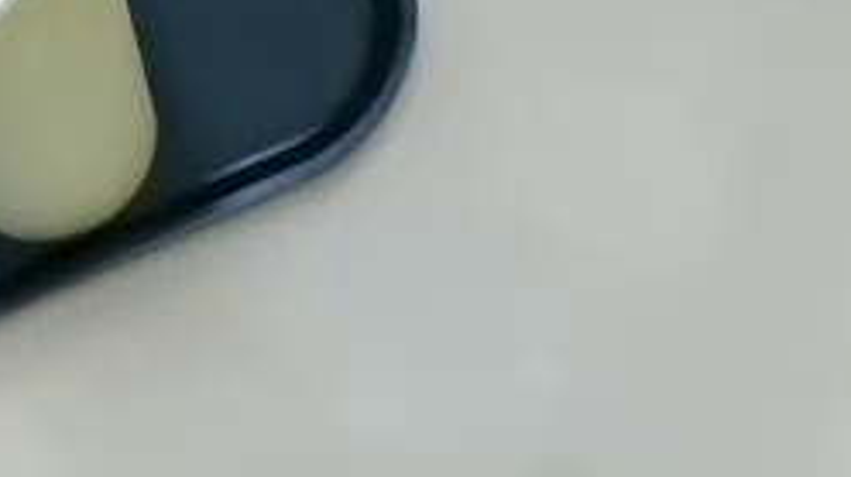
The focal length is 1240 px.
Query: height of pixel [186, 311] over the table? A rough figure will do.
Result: Its height is 0 millimeters.
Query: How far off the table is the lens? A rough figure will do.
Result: The camera is at 353 millimeters.
